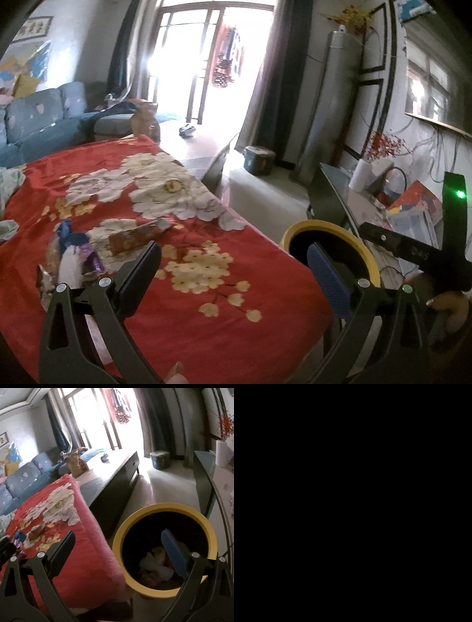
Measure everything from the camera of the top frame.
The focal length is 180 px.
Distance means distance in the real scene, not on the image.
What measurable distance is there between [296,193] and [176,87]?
217.8cm

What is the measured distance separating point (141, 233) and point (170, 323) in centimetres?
12.4

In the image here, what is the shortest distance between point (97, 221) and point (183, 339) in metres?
0.224

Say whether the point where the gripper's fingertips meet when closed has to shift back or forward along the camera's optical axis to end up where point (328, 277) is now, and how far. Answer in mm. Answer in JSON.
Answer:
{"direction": "back", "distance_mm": 53}

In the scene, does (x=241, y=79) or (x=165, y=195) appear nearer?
(x=165, y=195)

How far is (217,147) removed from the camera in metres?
1.131

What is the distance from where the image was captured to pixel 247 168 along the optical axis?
1.945m

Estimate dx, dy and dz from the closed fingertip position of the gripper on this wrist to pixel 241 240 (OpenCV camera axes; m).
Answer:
(0.009, 0.034, 0.135)

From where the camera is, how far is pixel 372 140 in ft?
2.865

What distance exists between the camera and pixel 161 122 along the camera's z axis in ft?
5.329

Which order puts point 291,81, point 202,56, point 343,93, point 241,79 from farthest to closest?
point 241,79
point 202,56
point 291,81
point 343,93

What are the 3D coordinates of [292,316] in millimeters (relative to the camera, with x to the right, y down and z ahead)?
(65, 139, 165)

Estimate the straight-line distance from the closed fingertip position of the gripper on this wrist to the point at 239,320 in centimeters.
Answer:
10.2

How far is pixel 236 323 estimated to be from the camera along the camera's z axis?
6.01 inches

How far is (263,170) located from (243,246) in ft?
5.525

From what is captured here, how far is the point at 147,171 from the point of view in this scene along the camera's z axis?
385 millimetres

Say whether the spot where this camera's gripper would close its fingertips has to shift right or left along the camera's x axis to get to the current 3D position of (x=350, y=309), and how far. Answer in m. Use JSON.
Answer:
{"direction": "right", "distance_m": 0.047}

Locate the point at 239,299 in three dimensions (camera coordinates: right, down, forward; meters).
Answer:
(0.006, 0.119, 0.180)

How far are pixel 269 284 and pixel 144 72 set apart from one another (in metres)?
2.979

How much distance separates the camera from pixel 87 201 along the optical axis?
24.9cm

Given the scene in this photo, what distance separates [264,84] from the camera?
1.684m

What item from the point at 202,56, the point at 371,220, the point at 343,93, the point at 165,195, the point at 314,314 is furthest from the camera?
the point at 202,56

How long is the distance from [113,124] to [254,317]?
194.8cm

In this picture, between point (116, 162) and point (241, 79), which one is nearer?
point (116, 162)

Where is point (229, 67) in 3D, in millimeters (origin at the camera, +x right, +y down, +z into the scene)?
(-83, -1948, 2315)

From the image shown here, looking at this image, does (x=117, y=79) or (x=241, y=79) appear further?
(x=241, y=79)

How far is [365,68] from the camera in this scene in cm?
114.7
